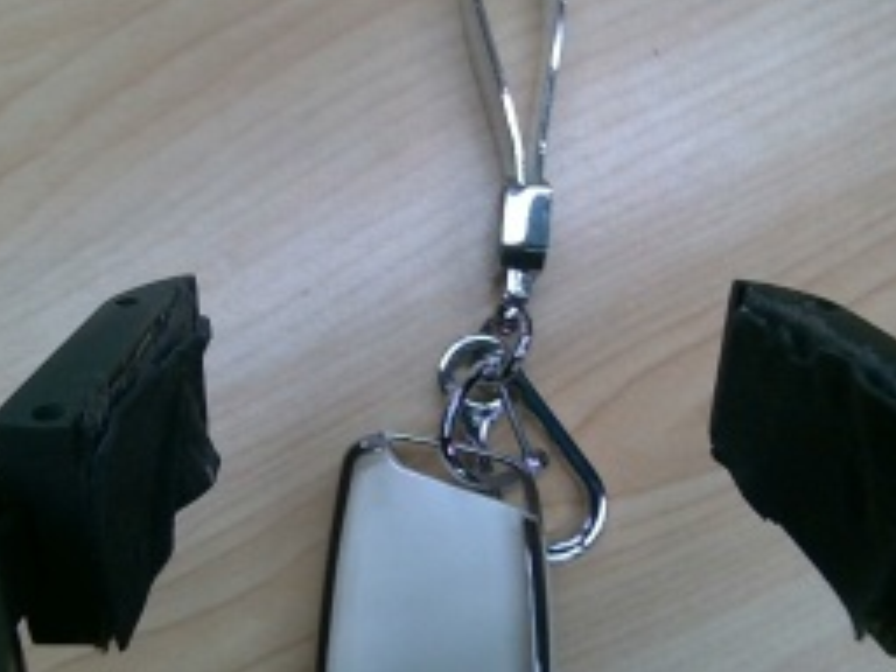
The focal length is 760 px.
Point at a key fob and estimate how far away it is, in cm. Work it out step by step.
Position in the image: (432, 656)
Edge pixels: (330, 584), (544, 584)
Apparent span = 544 - 330 = 214 px
Physical span: about 3.7 cm
Distance from the camera = focal length * physical span / apparent span = 760 * 3.7 / 214 = 13.1 cm
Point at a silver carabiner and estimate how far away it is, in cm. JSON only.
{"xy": [516, 236], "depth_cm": 15.1}
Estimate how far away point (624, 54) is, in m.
0.165
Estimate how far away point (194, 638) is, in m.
0.144
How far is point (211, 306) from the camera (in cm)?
15.6
